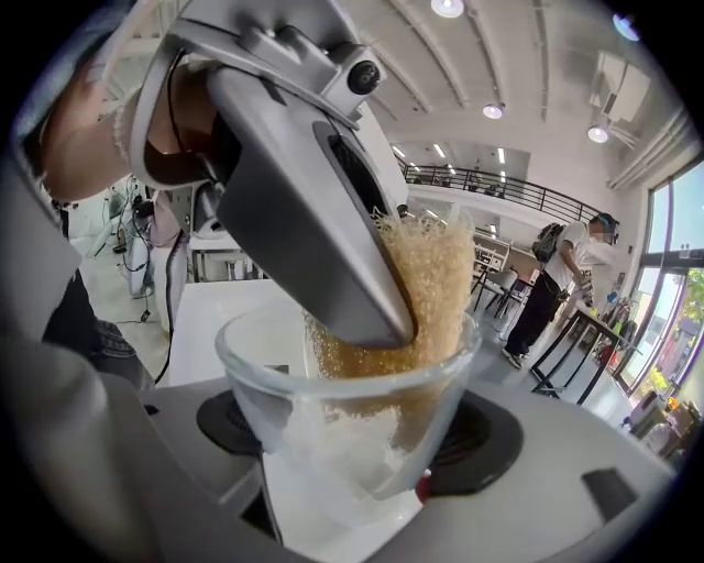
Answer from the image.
### Can you see whether the spot at x=498, y=212 or the spot at x=492, y=286 is farther from the camera?
The spot at x=498, y=212.

### Length of the straight line joining the spot at x=498, y=212 and the spot at x=455, y=206?
Approx. 4.5 ft.

### Next, the distance between the spot at x=483, y=371 and the spot at x=492, y=286.
Approx. 5.5 ft.

### Measure the spot at x=503, y=340 to the spot at x=464, y=201, straight line.
Approx. 15.6 ft.

### What is the depth value of the spot at x=474, y=318?
Approx. 6.3 ft.

### From where this photo was taken, how far away is the spot at x=464, y=201?
Approx. 14.5 ft.

### Okay, the spot at x=455, y=206 versus the spot at x=483, y=371: which one's closer to the camera?
The spot at x=483, y=371.

